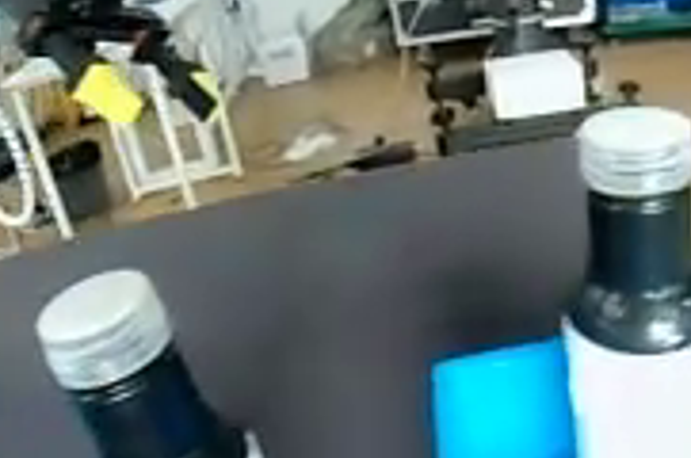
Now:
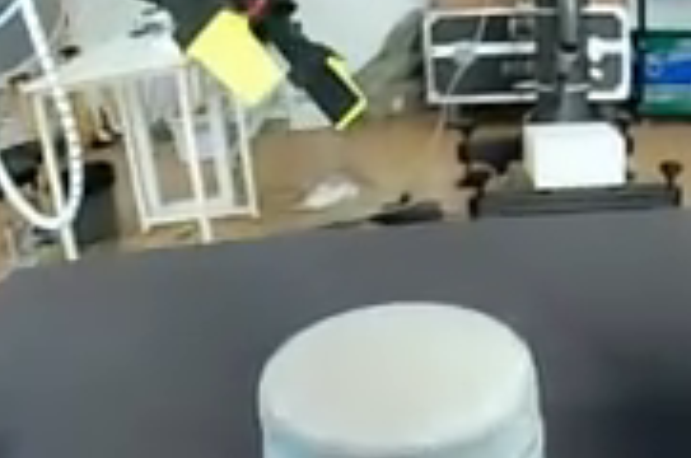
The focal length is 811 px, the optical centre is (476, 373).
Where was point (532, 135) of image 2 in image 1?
[492, 69]
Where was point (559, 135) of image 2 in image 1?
[517, 67]
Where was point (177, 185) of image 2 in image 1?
[161, 153]
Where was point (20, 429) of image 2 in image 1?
[6, 385]
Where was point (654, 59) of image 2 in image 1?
out of view
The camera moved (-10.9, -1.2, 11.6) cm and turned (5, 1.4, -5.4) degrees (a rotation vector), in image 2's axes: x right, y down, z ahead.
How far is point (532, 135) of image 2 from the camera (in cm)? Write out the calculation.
Match in image 1: (492, 69)
Lens distortion: too large to triangulate
Depth ≈ 246.6 cm
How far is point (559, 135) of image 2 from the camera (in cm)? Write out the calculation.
Match in image 1: (517, 67)
Lens distortion: too large to triangulate
Depth ≈ 243.8 cm
